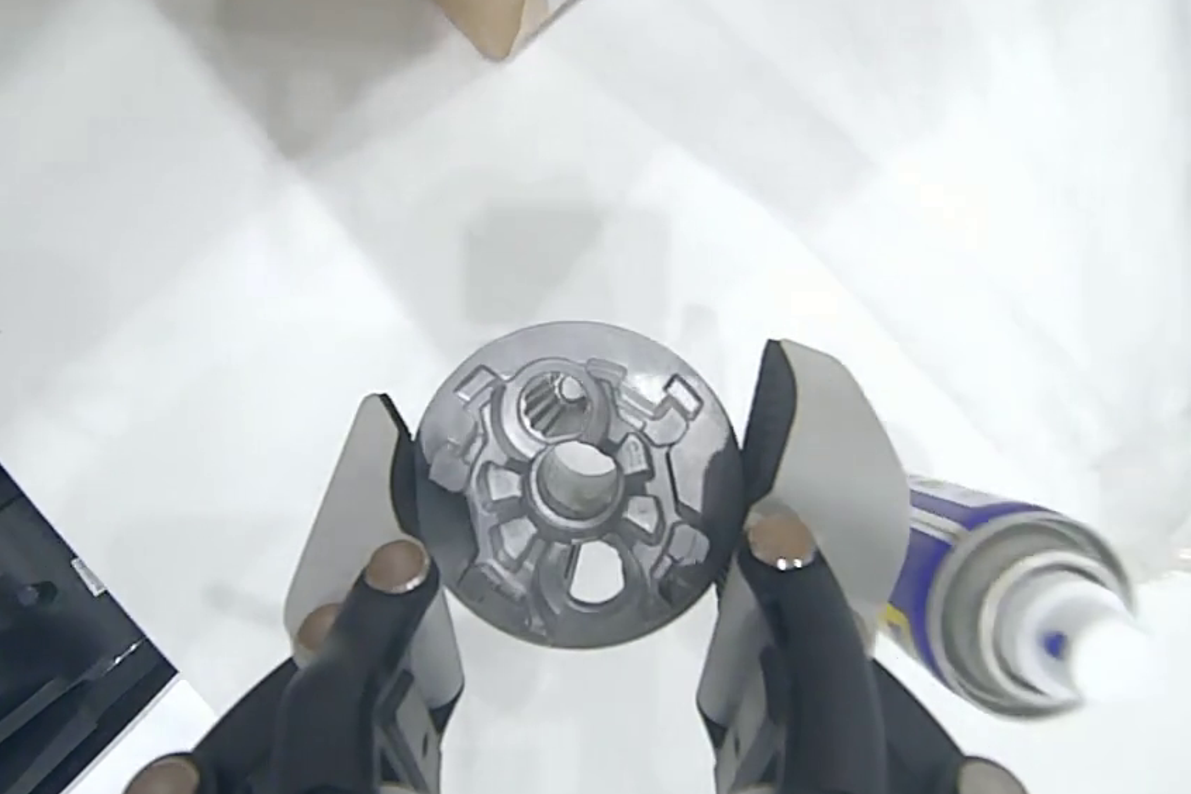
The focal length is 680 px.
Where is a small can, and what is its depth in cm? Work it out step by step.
Pixel: (1012, 599)
Opposite edges: (993, 710), (1044, 508)
Size in the image = √((1044 − 993)² + (710 − 508)²) = 208 px
Real size ≈ 4.2 cm
Distance from the camera = focal length × real size ÷ size in the image = 680 × 4.2 ÷ 208 = 13.7 cm
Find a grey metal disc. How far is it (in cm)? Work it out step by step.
Pixel: (555, 542)
Opposite edges: (573, 323), (587, 647)
Size in the image = √((587 − 573)² + (647 − 323)²) = 324 px
Real size ≈ 5.1 cm
Distance from the camera = focal length × real size ÷ size in the image = 680 × 5.1 ÷ 324 = 10.7 cm
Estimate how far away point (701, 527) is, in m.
0.104
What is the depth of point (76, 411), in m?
0.230
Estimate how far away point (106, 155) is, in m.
0.230
